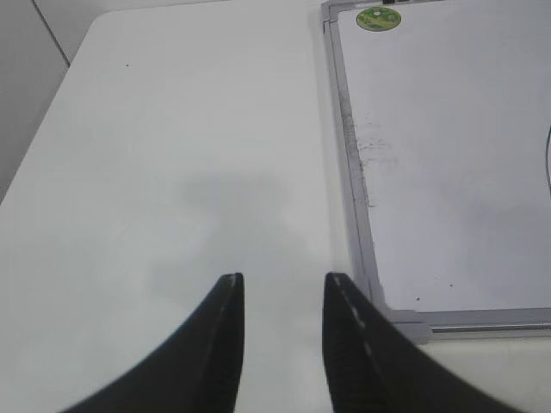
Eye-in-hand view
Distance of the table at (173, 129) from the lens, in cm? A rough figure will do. 46 centimeters
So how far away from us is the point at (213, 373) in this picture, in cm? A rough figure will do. 8 centimeters
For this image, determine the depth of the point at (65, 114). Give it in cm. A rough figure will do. 50 centimeters
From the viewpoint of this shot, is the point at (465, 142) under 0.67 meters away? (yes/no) Yes
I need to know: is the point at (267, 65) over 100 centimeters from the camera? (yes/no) No
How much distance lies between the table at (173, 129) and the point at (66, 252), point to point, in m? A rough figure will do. 0.17 meters
